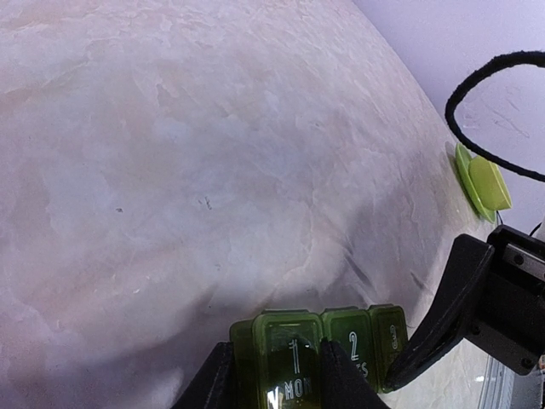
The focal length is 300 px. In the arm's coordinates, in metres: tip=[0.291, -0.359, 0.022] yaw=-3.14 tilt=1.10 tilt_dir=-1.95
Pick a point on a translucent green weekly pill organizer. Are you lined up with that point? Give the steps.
Translucent green weekly pill organizer: at (277, 345)
Going straight down, the gripper lands at: (277, 353)
Error right in the picture ~ -0.005 m
Error up in the picture ~ 0.002 m
Picture right, in the arm's axes = (cos(yaw), sin(yaw)) = (cos(-3.14), sin(-3.14)) = (-1.000, -0.002)
Picture up, in the arm's axes = (-sin(yaw), cos(yaw)) = (0.002, -1.000)
Move = error right * picture right + error up * picture up = -0.005 * (-1.000, -0.002) + 0.002 * (0.002, -1.000) = (0.005, -0.002) m
Goal = tip + move = (0.291, -0.359) + (0.005, -0.002) = (0.296, -0.361) m
Distance to move = sqrt(0.005**2 + (-0.002)**2) = 0.005 m
Lined up (within 0.02 m)? 0.005 < 0.02, so yes
